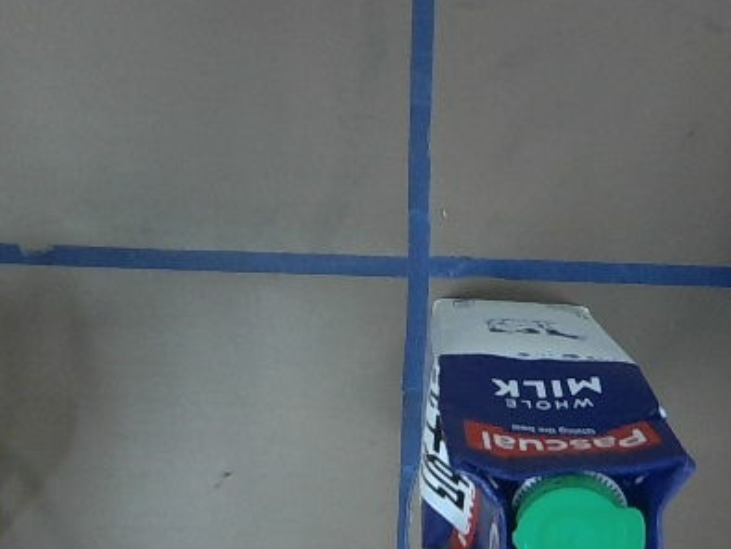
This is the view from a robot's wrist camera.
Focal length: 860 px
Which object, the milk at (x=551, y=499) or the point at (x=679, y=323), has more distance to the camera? I'd go with the point at (x=679, y=323).
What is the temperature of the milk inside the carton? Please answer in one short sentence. The temperature of the milk cannot be determined from the photo.
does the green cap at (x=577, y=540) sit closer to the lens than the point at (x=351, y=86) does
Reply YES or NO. YES
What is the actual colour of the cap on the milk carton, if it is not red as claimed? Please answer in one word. Green
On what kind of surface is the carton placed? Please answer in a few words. A greyish surface with blue tape lines
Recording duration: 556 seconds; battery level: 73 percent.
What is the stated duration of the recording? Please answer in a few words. 556 seconds
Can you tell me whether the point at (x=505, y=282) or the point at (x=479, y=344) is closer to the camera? The point at (x=479, y=344) is nearer the lens.
